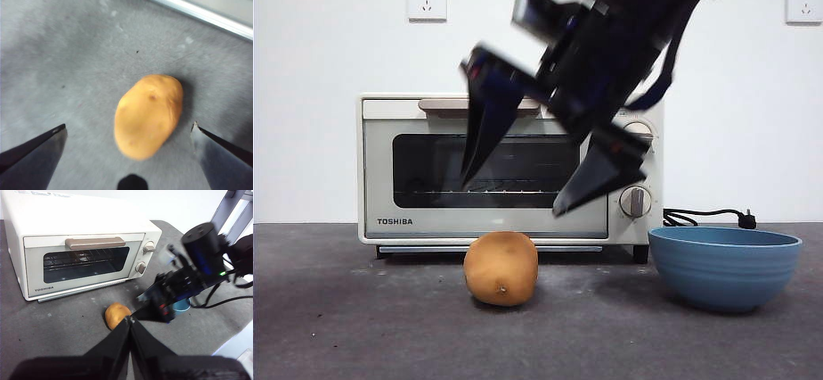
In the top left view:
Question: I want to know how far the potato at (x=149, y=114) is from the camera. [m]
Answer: Depth: 0.168m.

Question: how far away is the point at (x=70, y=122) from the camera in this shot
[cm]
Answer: The point at (x=70, y=122) sits about 25.1cm away.

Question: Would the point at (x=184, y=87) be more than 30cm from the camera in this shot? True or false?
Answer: false

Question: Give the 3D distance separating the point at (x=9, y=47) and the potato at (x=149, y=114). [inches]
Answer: Best guess: 12.1in.

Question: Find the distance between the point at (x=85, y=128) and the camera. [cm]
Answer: Its depth is about 24.2cm.

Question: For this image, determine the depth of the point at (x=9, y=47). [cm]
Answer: The point at (x=9, y=47) sits about 32.8cm away.

